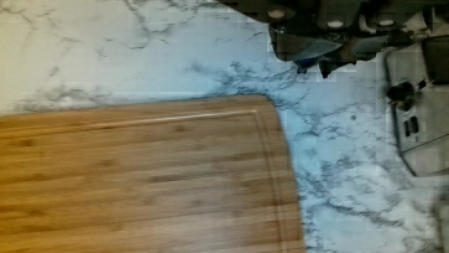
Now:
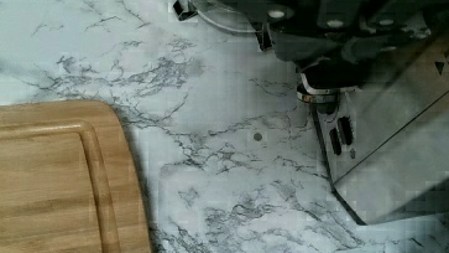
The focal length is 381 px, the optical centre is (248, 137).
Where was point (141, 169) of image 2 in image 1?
[284, 136]
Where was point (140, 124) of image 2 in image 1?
[281, 107]
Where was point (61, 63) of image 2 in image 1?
[233, 66]
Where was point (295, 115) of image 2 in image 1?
[378, 103]
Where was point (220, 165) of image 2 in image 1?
[330, 135]
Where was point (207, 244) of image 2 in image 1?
[321, 181]
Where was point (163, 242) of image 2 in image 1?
[297, 178]
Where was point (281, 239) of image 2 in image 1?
[365, 181]
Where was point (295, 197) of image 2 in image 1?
[374, 157]
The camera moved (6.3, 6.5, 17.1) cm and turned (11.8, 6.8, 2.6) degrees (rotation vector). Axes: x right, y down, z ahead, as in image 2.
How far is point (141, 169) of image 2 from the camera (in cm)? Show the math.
In image 1: (284, 136)
Lens distortion: small
Without the rotation = (284, 136) rotated by (-11.8, -6.8, -2.6) degrees = (241, 215)
Shift in x = 241 - 141 = 100 px
Pixels from centre = 241 - 248 = -7 px
Depth = (focal length * move right - pixels from centre * move ahead) / shift = (381 * 6.3 - (-7) * 17.1) / 100 = (2400.3 - (-119.7)) / 100 = 2520 / 100 = 25.2 cm
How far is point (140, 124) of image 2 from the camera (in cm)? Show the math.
In image 1: (281, 107)
Lens distortion: small
Without the rotation = (281, 107) rotated by (-11.8, -6.8, -2.6) degrees = (236, 185)
Shift in x = 236 - 140 = 96 px
Pixels from centre = 236 - 248 = -12 px
Depth = (focal length * move right - pixels from centre * move ahead) / shift = (381 * 6.3 - (-12) * 17.1) / 96 = (2400.3 - (-205.2)) / 96 = 2605.5 / 96 = 27.1 cm
